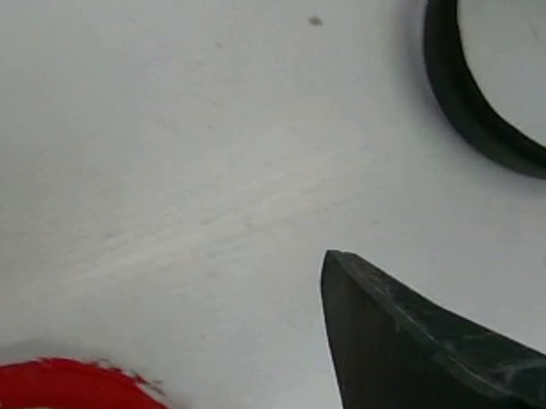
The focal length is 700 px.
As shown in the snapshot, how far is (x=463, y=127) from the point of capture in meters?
0.387

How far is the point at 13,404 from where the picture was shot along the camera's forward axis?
0.308 meters

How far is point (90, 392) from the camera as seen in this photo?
0.315 m

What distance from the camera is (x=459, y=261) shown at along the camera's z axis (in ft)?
1.291

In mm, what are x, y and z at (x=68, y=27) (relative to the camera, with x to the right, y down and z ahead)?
(-108, -94, 359)

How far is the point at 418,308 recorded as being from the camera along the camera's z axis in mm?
113

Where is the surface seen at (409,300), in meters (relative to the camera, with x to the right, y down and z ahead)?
(0.021, 0.015, 0.116)

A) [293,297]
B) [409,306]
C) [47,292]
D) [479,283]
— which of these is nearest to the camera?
[409,306]

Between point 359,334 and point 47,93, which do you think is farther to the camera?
point 47,93

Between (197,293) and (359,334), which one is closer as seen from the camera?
(359,334)

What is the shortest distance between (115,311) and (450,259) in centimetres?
18.0

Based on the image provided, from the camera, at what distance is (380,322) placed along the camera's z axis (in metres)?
0.115

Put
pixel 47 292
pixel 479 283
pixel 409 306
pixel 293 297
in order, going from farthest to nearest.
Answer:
pixel 479 283
pixel 293 297
pixel 47 292
pixel 409 306

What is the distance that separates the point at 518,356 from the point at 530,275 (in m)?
0.324

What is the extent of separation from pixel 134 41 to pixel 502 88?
0.674 feet

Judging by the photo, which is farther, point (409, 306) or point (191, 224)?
point (191, 224)

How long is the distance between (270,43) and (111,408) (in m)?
0.206

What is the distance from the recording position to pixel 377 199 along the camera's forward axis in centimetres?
38.7

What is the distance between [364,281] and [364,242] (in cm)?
25.8

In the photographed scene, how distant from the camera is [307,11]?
1.284 ft

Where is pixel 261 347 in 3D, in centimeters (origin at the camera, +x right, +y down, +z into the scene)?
(-0.7, 7.3, 36.3)

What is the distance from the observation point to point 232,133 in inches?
14.69

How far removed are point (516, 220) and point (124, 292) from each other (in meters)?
0.215
